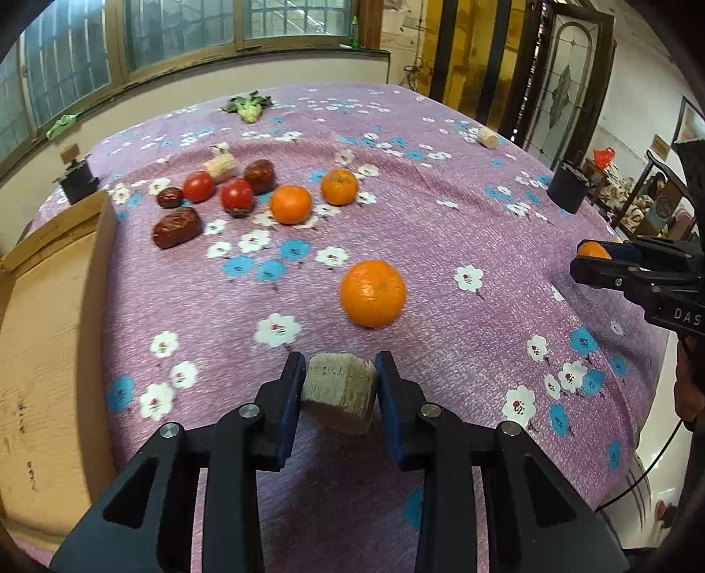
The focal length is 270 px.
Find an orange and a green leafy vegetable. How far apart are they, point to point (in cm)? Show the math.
Orange: pixel (373, 291), depth ≈ 13.6 cm
Green leafy vegetable: pixel (248, 106), depth ≈ 38.3 cm
Offset across the image ≈ 37.1 cm
Depth offset = 38.3 − 13.6 = 24.7 cm
Straight-line distance = √(offset across the image² + depth offset²) = √(37.1² + 24.7²) = 44.6 cm
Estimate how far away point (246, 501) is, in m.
0.045
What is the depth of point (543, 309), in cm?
15.2
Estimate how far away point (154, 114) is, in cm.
86.0
